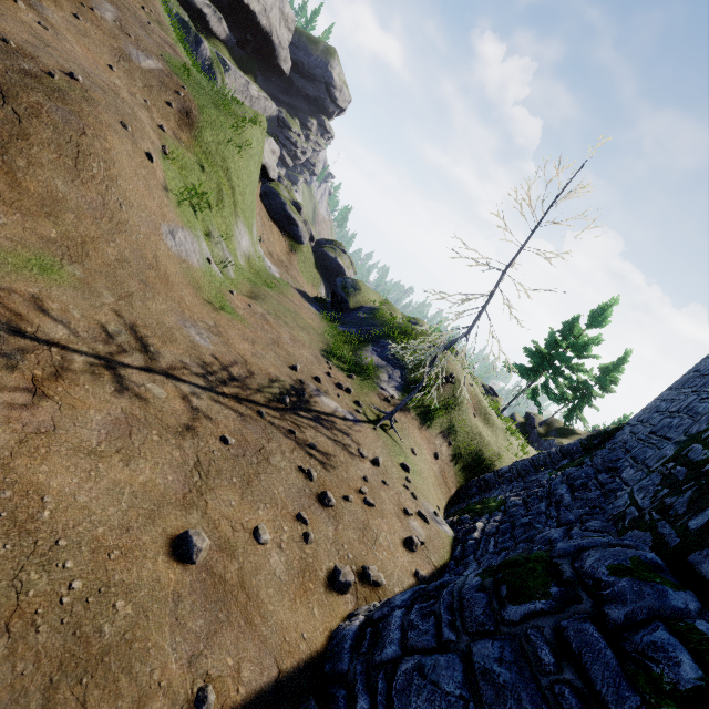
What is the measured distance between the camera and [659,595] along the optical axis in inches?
113

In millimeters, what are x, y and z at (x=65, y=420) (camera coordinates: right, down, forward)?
(-3234, 739, 3973)

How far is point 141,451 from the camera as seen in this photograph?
14.2 feet

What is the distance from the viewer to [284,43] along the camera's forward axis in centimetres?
5838

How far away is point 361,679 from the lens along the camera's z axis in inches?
133

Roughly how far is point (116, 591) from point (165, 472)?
5.01 feet

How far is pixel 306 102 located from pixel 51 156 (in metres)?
80.7

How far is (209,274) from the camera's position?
11.4 meters

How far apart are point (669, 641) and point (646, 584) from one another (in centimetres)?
40

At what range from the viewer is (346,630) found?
4.00 metres

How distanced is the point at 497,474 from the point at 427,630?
10.4 m

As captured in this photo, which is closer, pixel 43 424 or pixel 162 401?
pixel 43 424

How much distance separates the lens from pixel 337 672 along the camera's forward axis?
3.56 meters

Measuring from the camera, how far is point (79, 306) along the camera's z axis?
5.70 m

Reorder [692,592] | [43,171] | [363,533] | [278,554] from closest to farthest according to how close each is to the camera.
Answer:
[692,592] < [278,554] < [363,533] < [43,171]

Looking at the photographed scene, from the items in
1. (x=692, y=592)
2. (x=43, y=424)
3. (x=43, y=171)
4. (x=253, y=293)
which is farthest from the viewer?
(x=253, y=293)

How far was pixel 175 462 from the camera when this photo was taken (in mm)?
4531

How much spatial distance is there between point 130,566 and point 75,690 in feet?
2.81

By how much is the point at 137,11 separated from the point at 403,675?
87.5 feet

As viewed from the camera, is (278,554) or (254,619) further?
(278,554)

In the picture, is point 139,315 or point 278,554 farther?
point 139,315

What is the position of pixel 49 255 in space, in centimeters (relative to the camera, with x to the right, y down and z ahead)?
(-519, -169, 603)

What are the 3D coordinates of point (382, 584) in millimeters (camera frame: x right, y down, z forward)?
(406, 3306, 5098)
